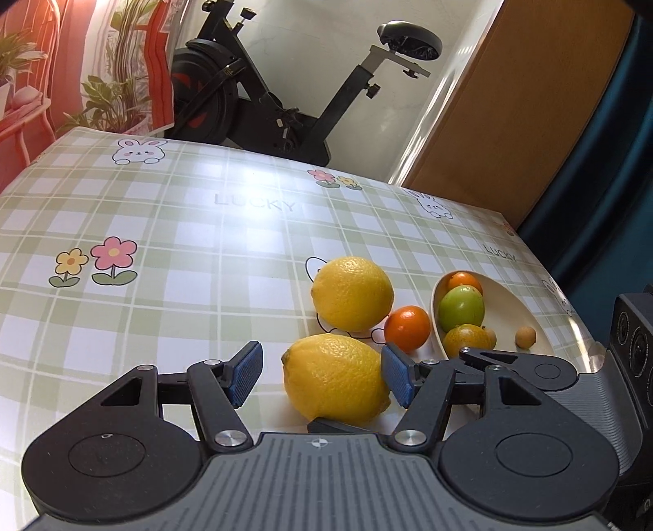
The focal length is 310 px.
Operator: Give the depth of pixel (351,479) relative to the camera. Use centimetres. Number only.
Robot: 4.5
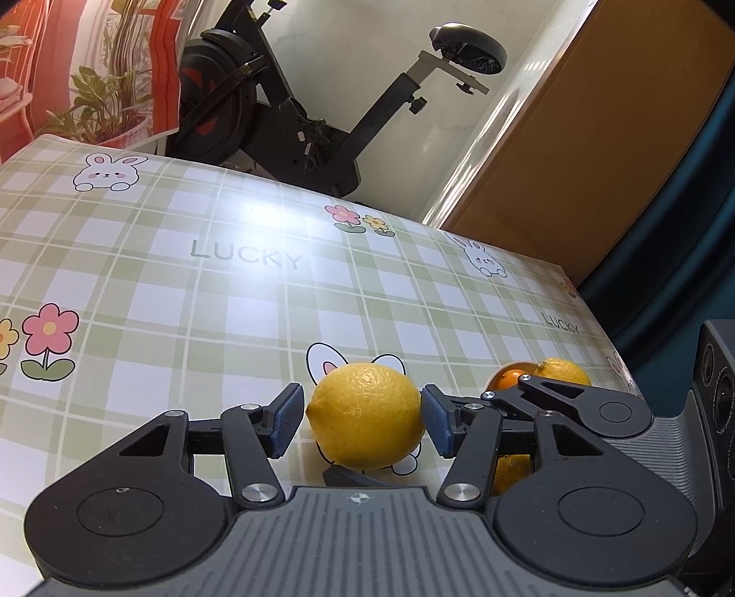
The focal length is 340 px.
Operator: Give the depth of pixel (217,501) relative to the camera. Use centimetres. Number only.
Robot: 5.3
